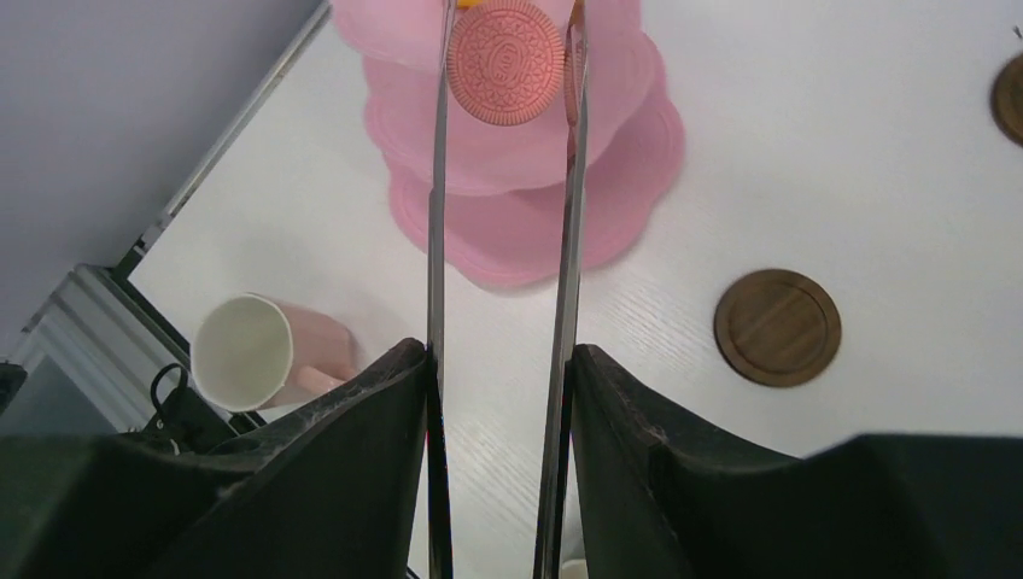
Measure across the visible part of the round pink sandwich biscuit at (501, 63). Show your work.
Actual size ≈ 3.3 cm
Edges: (448, 63), (563, 63)
Size in pixels = 563 − 448 = 115 px
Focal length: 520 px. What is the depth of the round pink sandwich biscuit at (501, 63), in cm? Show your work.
Distance from the camera = focal length × actual size / size in pixels = 520 × 3.3 / 115 = 14.9 cm
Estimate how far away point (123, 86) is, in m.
0.47
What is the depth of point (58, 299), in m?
0.54
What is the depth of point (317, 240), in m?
0.49
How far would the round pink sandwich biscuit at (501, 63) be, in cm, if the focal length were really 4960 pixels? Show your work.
Distance from the camera = focal length × actual size / size in pixels = 4960 × 3.3 / 115 = 142.3 cm
